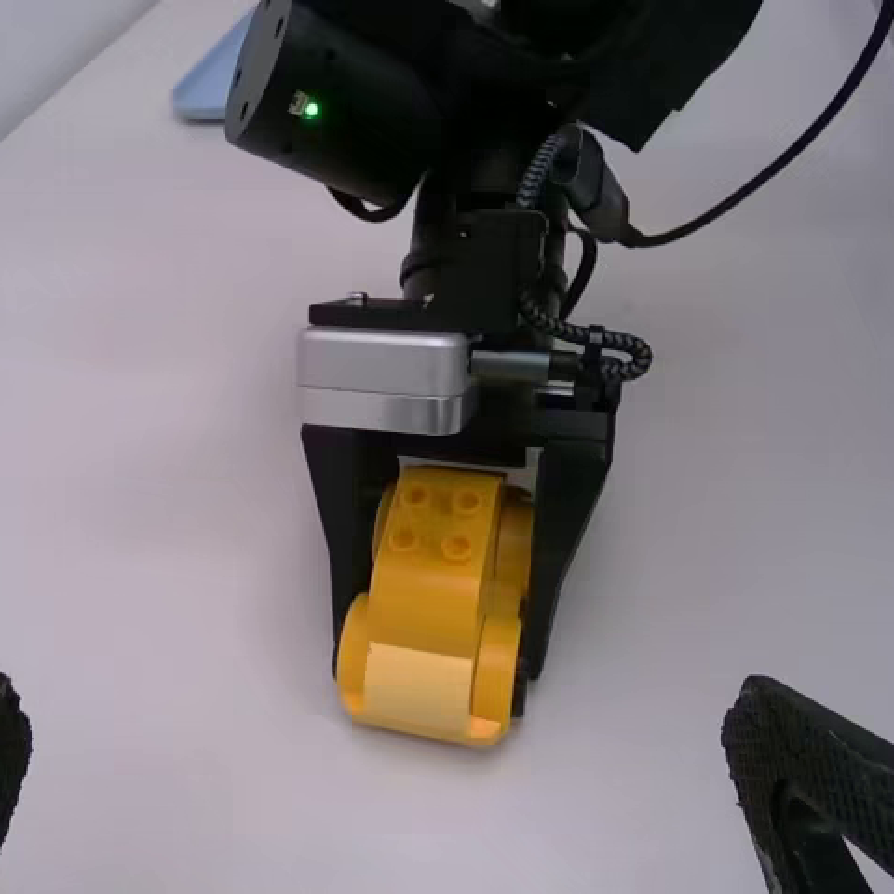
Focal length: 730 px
Is the arm lined up on the studded yellow block, give or take 0.04 metres?
Answer: no
Would the studded yellow block remain out ahead of the end effector after it moves 0.056 metres forward?
Answer: yes
